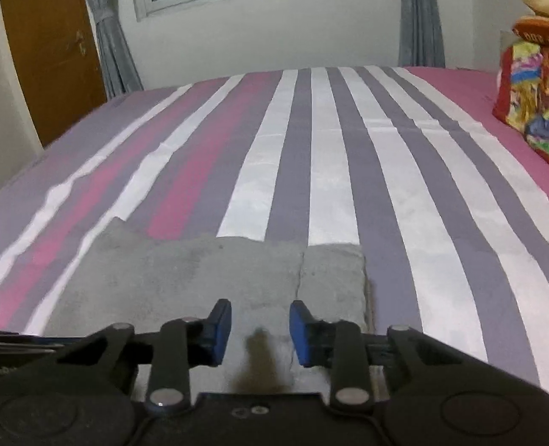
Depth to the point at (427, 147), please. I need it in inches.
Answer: 19
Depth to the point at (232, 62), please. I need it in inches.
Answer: 70
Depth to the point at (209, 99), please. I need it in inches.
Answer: 35
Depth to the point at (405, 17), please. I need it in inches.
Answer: 58
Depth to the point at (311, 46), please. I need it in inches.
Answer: 67
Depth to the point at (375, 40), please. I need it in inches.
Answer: 64
